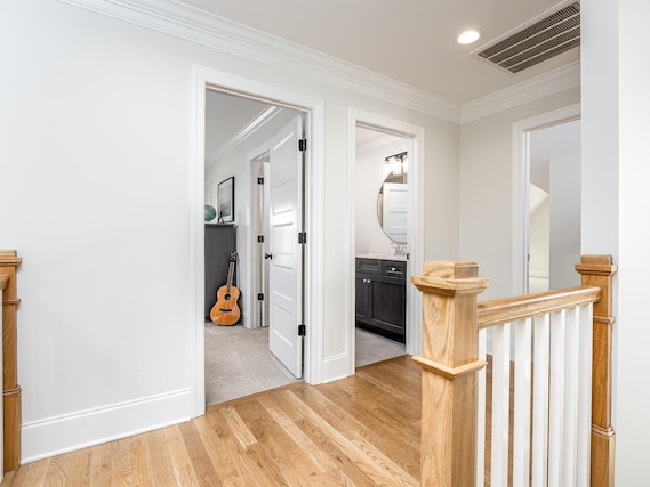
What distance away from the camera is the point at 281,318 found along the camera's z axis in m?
3.00

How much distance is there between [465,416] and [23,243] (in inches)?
81.0

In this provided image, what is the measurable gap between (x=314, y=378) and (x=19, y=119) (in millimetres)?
2309

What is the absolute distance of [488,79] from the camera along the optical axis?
2.86 meters

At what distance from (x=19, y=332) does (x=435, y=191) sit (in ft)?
10.4

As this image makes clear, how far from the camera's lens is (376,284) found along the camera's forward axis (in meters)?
3.83

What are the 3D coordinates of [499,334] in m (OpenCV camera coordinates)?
(0.47, 0.25, 0.91)

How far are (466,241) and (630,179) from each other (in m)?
2.06

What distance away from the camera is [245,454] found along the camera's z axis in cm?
173

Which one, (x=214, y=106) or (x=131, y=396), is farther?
(x=214, y=106)

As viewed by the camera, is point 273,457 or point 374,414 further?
point 374,414

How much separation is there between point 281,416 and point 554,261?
3.63 metres

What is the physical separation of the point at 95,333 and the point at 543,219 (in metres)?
5.82

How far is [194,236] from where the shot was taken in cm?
209

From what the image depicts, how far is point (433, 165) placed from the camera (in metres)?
3.29

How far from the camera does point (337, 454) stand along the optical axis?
173cm

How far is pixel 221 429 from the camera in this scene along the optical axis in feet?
6.43

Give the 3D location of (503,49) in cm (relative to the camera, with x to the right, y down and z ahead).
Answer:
(127, -138, 239)

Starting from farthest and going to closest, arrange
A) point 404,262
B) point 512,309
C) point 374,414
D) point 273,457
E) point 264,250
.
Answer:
1. point 264,250
2. point 404,262
3. point 374,414
4. point 273,457
5. point 512,309

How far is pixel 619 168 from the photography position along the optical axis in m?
1.34

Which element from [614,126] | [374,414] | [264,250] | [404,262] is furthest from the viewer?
[264,250]

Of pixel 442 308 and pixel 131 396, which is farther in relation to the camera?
pixel 131 396

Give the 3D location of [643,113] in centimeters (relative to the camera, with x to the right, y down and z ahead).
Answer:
(144, -59, 151)
